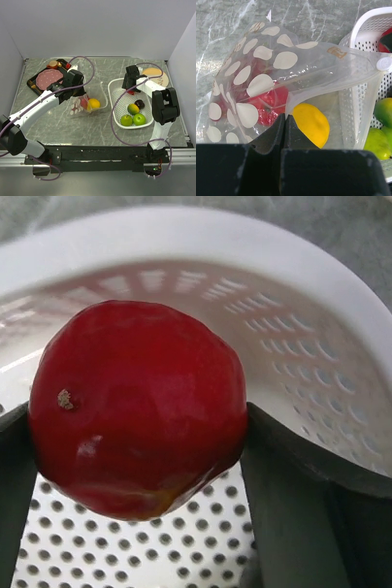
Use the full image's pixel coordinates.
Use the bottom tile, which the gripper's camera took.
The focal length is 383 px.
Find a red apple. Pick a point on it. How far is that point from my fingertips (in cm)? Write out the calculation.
Where the fingertips would meet: pixel (139, 411), depth ≈ 14.9 cm
Red apple: pixel (138, 407), depth ≈ 10.0 cm
Forward = object depth − fingertip depth = 10.0 − 14.9 = -4.9 cm
Right of the fingertips ≈ 0.2 cm
Down from the fingertips ≈ -0.7 cm
Distance = √(forward² + right² + down²) = √((-4.9)² + 0.2² + (-0.7)²) = 5.0 cm
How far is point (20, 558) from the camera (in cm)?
20.6
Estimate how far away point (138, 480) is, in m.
0.105
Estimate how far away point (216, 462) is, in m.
0.113
